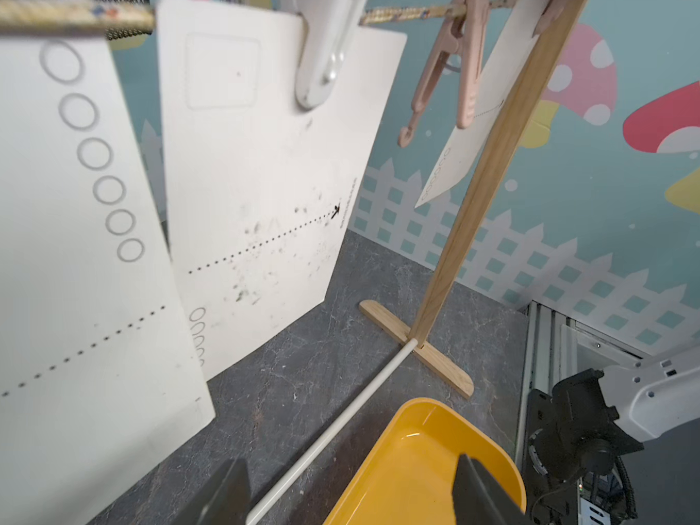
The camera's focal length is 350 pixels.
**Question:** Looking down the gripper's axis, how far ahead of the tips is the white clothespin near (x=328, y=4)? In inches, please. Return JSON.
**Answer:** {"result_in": 2.7}

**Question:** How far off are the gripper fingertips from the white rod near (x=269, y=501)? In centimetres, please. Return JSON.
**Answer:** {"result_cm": 33.3}

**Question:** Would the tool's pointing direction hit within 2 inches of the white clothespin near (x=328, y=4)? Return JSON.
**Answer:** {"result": false}

